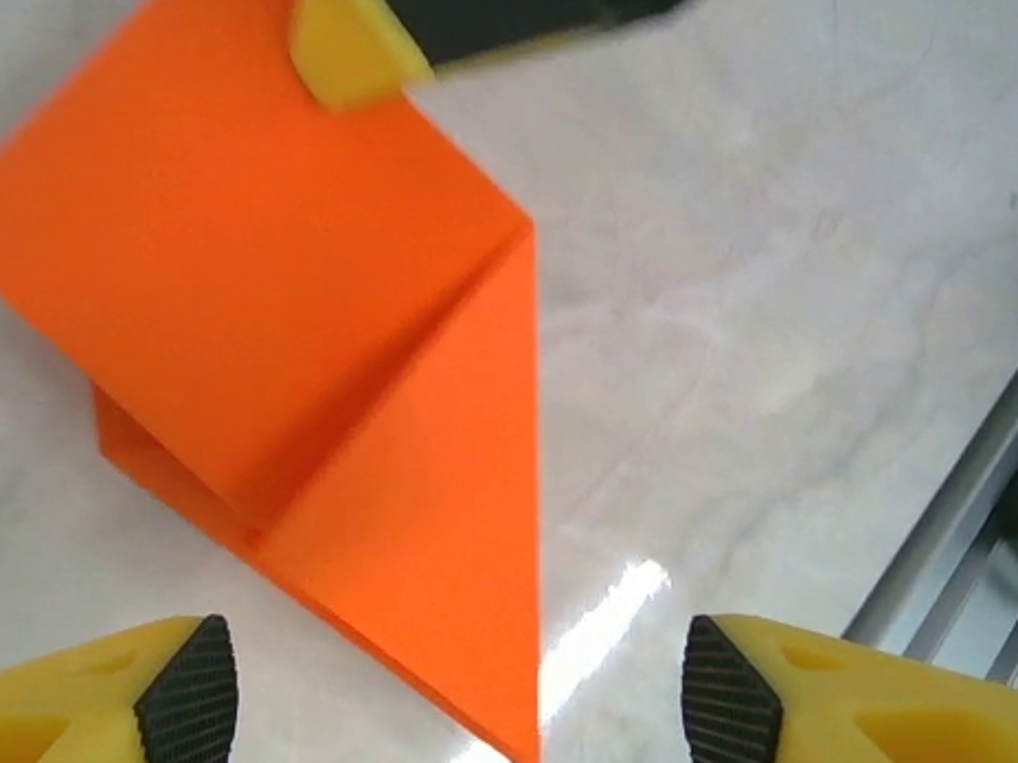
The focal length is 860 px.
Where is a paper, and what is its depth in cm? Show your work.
Position in the image: (268, 288)
Edges: (62, 87), (539, 550)
Size in pixels = √((539 − 62)² + (550 − 87)²) = 665 px
Actual size ≈ 14.5 cm
Distance = focal length × actual size ÷ size in pixels = 860 × 14.5 ÷ 665 = 18.8 cm
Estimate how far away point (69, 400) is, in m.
0.22
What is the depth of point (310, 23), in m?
0.17
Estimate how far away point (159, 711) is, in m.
0.07
